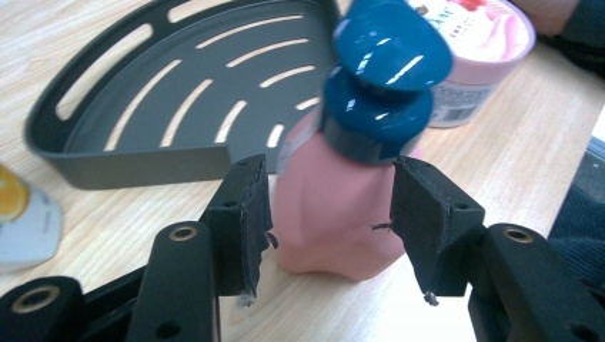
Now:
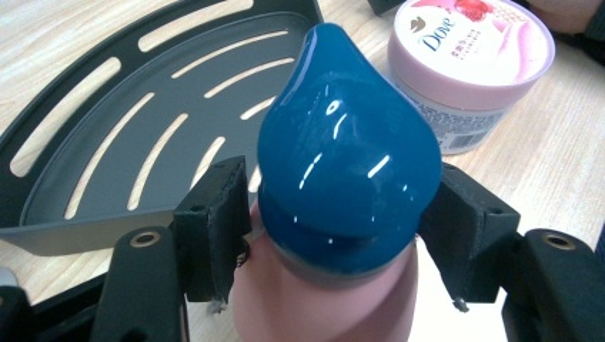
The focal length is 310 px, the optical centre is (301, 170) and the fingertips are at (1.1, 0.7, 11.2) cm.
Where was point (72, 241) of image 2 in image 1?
[110, 174]
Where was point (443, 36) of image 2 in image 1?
[443, 21]
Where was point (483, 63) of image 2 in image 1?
[475, 44]
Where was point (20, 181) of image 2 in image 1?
[63, 123]
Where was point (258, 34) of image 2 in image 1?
[276, 17]
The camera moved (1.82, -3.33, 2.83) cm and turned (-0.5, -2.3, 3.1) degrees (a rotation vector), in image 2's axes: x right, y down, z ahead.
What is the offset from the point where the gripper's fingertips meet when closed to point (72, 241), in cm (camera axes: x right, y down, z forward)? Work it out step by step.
In image 1: (110, 174)
Lens distortion: small
Corrected for the turn = (110, 174) rotated by (0.5, 2.3, -3.1) degrees = (127, 181)
Disparity in y = 181 - 241 = -60 px
Pixels from centre = 181 - 170 = 11 px
Depth = (focal length * move down - pixels from centre * move ahead) / disparity = (310 * (-3.33) - 11 * 2.83) / (-60) = (-1032.3 - 31.13) / (-60) = -1063.43 / (-60) = 17.7 cm
Right of the camera = (x - centre x) * depth / focal length = (72 - 301) * 17.7 / 310 = -13.1 cm
Down from the camera = (y - centre y) * depth / focal length = (241 - 170) * 17.7 / 310 = 4.1 cm
From the fingertips = (right, down, depth) - fingertips = (-13.1, 4.1, 17.7) - (1.1, 0.7, 11.2) = (-14.2, 3.4, 6.5) cm
Would closing now pinch that exact spot? no
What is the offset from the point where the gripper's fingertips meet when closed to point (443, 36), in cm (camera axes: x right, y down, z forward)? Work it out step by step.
In image 1: (443, 21)
Lens distortion: small
Corrected for the turn = (443, 21) rotated by (0.5, 2.3, -3.1) degrees = (450, 7)
Disparity in y = 7 - 36 = -29 px
Pixels from centre = 7 - 170 = -163 px
Depth = (focal length * move down - pixels from centre * move ahead) / disparity = (310 * (-3.33) - (-163) * 2.83) / (-29) = (-1032.3 - (-461.29)) / (-29) = -571.01 / (-29) = 19.7 cm
Right of the camera ≈ 9.1 cm
Down from the camera ≈ -8.6 cm
From the fingertips = (right, down, depth) - fingertips = (9.1, -8.6, 19.7) - (1.1, 0.7, 11.2) = (8.0, -9.3, 8.5) cm
Would closing now pinch that exact spot? no
